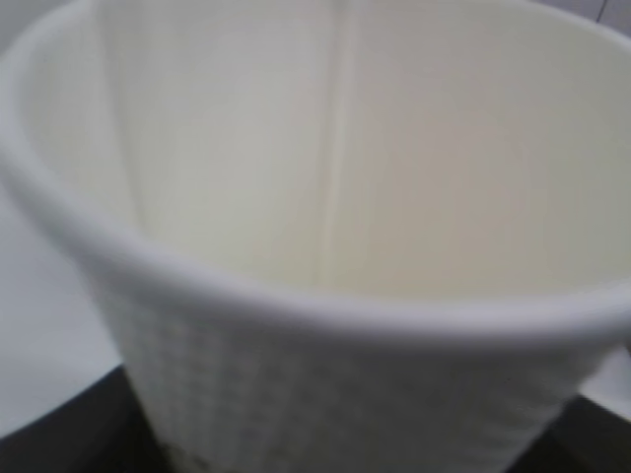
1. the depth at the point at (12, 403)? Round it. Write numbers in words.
Twenty centimetres
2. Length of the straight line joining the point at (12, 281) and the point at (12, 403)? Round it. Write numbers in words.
Eight centimetres
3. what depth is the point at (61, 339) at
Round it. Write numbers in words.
Twenty-three centimetres
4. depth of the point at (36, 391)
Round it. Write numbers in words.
Twenty-one centimetres
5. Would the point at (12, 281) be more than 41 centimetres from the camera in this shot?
No
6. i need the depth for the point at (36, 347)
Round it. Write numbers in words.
Twenty-three centimetres
